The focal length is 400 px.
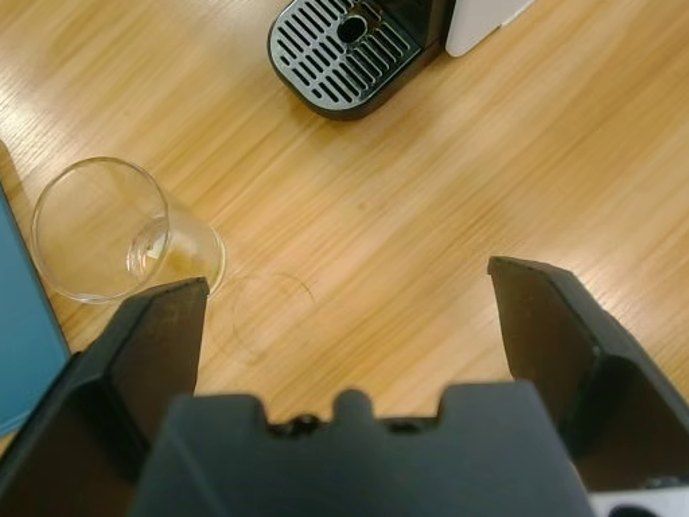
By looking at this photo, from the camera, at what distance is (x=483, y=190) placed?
267 millimetres

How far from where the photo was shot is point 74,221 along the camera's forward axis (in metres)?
0.218

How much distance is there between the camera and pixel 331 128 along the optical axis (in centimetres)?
28.2

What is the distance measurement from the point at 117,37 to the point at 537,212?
0.316 meters

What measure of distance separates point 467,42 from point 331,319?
0.195m

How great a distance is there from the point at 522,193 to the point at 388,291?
0.354 ft

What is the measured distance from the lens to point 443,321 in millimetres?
254

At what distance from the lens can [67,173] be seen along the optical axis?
204mm

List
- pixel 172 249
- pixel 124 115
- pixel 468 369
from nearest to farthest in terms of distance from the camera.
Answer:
pixel 172 249, pixel 468 369, pixel 124 115

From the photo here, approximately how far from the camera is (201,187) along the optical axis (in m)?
0.281

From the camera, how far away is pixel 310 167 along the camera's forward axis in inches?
10.97

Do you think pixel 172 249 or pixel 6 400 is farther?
pixel 6 400

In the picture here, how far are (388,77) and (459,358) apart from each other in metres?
0.181

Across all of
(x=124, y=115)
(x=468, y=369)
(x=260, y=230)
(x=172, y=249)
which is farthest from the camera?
(x=124, y=115)

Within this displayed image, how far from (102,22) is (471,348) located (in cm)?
34.6

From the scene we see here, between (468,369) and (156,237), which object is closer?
(468,369)

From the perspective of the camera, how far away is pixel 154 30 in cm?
30.4

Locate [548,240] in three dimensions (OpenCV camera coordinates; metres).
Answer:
(0.131, -0.011, 0.258)

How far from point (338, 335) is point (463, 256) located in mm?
96

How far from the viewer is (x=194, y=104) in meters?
0.292

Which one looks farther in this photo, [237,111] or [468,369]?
[237,111]

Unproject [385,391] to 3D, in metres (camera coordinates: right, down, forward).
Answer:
(0.026, 0.085, 0.249)

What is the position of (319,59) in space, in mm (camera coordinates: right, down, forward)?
(-15, -123, 266)
